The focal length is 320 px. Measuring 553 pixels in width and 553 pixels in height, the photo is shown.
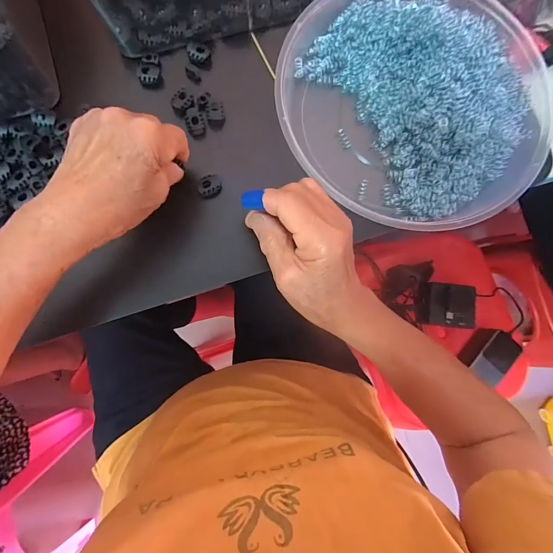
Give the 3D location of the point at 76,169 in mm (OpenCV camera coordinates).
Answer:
(-121, -64, 185)

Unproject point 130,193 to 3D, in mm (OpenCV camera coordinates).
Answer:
(-92, -52, 194)

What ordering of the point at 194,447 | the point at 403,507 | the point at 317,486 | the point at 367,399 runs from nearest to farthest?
1. the point at 403,507
2. the point at 317,486
3. the point at 194,447
4. the point at 367,399

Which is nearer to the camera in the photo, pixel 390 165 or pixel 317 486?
pixel 317 486

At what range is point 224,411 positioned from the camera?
0.31m

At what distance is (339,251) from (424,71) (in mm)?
203

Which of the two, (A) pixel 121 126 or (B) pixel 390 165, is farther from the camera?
(B) pixel 390 165

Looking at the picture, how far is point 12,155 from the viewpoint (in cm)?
26.9

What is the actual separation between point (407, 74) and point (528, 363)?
2.366ft

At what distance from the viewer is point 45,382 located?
2.865 ft

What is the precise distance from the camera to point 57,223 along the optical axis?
0.18 metres

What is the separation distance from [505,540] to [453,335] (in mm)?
397

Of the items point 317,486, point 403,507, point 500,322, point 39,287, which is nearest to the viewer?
point 39,287

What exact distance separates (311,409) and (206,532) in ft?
0.46

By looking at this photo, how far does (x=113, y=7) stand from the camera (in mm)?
276

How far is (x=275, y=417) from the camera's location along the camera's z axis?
0.997 ft

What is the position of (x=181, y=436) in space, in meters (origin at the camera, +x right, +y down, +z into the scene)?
(-0.084, 0.140, 0.280)

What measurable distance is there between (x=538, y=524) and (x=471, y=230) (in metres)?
1.05

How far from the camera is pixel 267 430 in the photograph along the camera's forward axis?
0.951 feet

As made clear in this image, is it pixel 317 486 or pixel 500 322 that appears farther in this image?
pixel 500 322

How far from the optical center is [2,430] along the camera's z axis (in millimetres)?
663

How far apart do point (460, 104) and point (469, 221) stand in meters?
0.11

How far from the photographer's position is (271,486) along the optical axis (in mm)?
230
